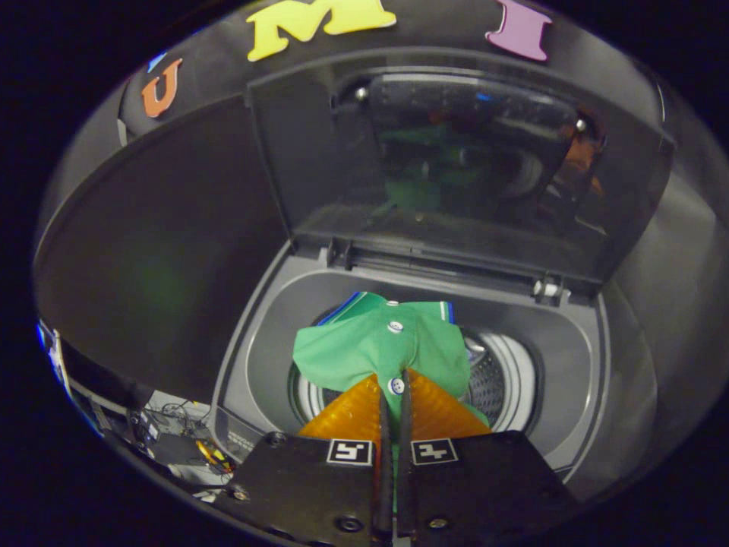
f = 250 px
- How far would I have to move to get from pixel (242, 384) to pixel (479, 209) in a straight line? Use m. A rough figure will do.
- 0.30 m
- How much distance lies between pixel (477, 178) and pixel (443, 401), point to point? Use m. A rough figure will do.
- 0.18 m
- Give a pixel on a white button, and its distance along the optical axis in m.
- (396, 384), 0.12 m
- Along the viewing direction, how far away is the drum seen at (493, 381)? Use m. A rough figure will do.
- 0.23 m
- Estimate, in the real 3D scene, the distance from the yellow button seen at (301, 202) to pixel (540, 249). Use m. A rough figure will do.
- The camera can't see the yellow button from here.
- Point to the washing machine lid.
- (459, 160)
